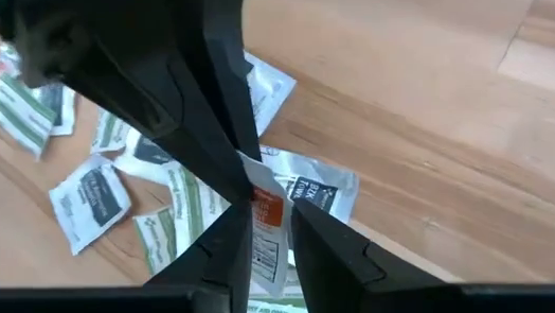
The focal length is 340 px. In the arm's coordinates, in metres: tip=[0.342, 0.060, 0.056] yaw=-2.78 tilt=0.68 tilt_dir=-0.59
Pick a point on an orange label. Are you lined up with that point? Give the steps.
Orange label: pixel (268, 204)
Spot straight below the gripper: (320, 211)
Gap right in the picture ≈ -0.002 m
Gap up in the picture ≈ 0.002 m
Picture right, in the arm's axes = (cos(yaw), sin(yaw)) = (cos(-2.78), sin(-2.78)) = (-0.935, -0.354)
Picture up, in the arm's axes = (-sin(yaw), cos(yaw)) = (0.354, -0.935)
Move = gap right × picture right + gap up × picture up = -0.002 × (-0.935, -0.354) + 0.002 × (0.354, -0.935) = (0.003, -0.001) m
New position = tip + move = (0.342, 0.060) + (0.003, -0.001) = (0.345, 0.059) m
Distance to move = √(0.003² + (-0.001)²) = 0.003 m
Lined up (within 0.02 m)? 0.003 < 0.02, so yes
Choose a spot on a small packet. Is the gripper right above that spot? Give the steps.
Small packet: pixel (89, 198)
Spot straight below the gripper: (320, 211)
Gap right in the picture ≈ -0.143 m
Gap up in the picture ≈ 0.007 m
Picture right, in the arm's axes = (cos(yaw), sin(yaw)) = (cos(-2.78), sin(-2.78)) = (-0.935, -0.354)
Picture up, in the arm's axes = (-sin(yaw), cos(yaw)) = (0.354, -0.935)
Move = gap right × picture right + gap up × picture up = -0.143 × (-0.935, -0.354) + 0.007 × (0.354, -0.935) = (0.136, 0.044) m
New position = tip + move = (0.342, 0.060) + (0.136, 0.044) = (0.478, 0.104) m
Distance to move = √(0.136² + 0.044²) = 0.143 m
Lined up (within 0.02 m)? 0.143 ≥ 0.02, so no
